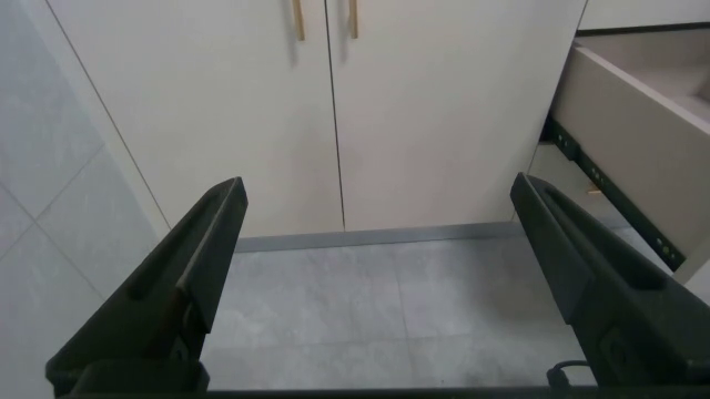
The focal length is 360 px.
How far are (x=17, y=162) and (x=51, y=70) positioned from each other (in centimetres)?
16.9

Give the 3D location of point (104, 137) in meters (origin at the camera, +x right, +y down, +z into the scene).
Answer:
(-0.465, -0.124, 0.665)

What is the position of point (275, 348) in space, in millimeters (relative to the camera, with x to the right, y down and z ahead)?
(-173, 323, 797)

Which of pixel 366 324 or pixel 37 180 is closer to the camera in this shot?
pixel 37 180

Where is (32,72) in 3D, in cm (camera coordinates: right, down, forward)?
(-47.5, -19.5, 52.4)

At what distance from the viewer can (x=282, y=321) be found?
84.7 cm

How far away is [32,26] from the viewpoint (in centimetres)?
52.8

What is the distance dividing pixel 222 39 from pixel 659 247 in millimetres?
715

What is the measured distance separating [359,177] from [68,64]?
1.797 ft

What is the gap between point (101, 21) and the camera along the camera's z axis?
0.536 m

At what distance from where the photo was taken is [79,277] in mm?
589

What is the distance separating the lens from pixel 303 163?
745 mm

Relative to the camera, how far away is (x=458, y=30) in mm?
579

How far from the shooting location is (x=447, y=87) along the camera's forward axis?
0.646 metres

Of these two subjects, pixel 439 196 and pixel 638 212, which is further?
pixel 439 196

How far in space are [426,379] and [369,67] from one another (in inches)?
24.50

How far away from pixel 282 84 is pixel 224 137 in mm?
160

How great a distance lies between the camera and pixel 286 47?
58.1 centimetres

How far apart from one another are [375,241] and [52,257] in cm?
70.2

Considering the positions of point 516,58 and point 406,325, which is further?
point 406,325

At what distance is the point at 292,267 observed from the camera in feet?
3.182
